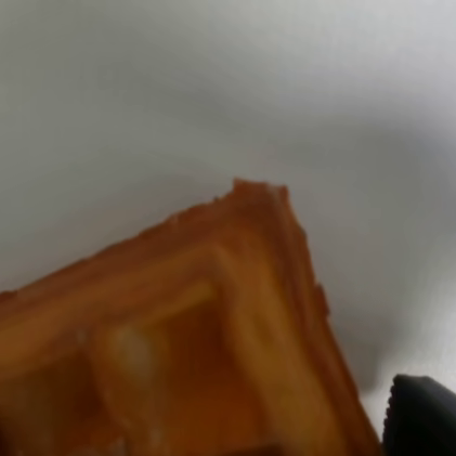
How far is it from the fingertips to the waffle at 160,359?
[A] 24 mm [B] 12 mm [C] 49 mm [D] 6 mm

[A] 24 mm

